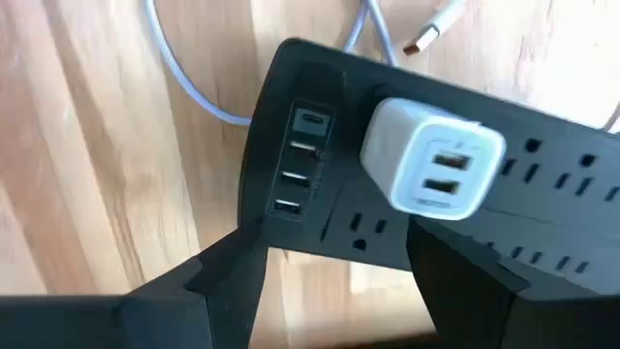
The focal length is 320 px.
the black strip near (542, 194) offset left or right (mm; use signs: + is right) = 94
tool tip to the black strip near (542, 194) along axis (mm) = 33
